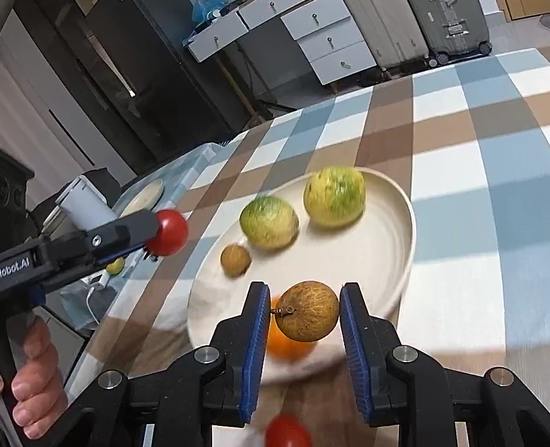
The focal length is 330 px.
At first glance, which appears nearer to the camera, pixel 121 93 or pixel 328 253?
pixel 328 253

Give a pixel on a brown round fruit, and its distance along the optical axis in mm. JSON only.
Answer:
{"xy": [309, 311], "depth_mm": 120}

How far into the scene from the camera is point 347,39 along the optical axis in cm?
148.4

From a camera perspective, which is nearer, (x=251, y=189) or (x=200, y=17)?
(x=251, y=189)

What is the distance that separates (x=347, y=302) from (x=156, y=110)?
8.106 ft

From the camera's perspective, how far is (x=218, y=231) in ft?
1.286

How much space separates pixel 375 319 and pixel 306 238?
0.606 ft

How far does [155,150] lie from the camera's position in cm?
260.6

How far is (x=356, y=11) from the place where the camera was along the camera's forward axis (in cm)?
134.2

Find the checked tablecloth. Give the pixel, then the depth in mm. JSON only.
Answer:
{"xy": [525, 188], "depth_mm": 183}

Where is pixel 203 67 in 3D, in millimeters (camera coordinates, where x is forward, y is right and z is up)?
(1967, -499, 1042)

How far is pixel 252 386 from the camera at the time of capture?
0.078 m

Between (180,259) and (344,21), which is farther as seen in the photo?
(344,21)

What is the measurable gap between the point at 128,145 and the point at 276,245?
286.5 centimetres

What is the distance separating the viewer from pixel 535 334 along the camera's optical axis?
0.122 meters

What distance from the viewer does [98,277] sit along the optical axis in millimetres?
743

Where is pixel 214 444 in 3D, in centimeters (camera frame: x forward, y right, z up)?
(18.6, -4.5, -15.4)

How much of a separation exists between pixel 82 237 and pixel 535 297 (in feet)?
0.834

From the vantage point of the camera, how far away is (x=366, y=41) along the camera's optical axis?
1.453 meters
